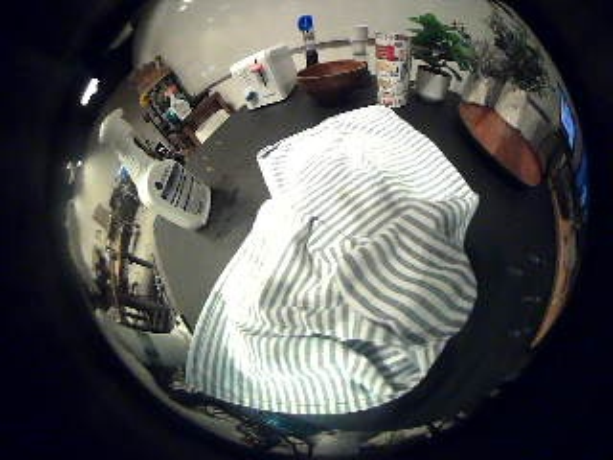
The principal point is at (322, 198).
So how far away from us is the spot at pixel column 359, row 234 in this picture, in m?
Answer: around 0.162 metres
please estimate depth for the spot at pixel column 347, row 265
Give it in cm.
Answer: around 9.2 centimetres
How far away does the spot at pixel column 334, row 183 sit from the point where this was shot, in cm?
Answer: around 20.4 centimetres
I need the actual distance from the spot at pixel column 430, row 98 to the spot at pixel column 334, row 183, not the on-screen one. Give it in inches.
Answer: around 14.2 inches
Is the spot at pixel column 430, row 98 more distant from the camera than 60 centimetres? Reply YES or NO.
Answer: NO
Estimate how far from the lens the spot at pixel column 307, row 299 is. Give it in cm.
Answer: around 12.2 centimetres
